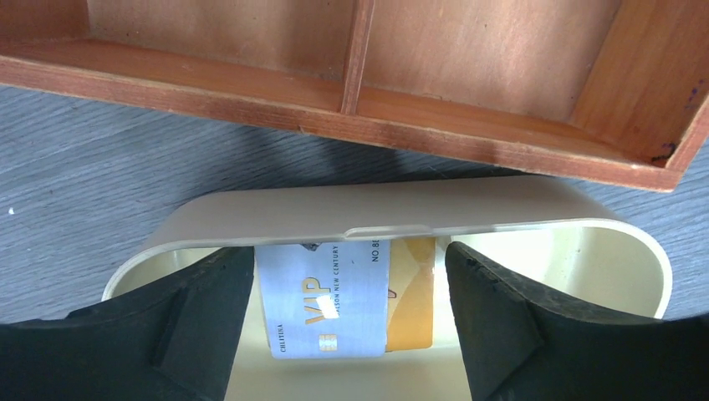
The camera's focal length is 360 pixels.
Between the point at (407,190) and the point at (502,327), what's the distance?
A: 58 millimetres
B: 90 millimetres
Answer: A
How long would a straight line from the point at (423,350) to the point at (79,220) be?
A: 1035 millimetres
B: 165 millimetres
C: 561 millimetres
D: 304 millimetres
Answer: B
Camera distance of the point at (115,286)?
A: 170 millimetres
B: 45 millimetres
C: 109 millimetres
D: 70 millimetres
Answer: C
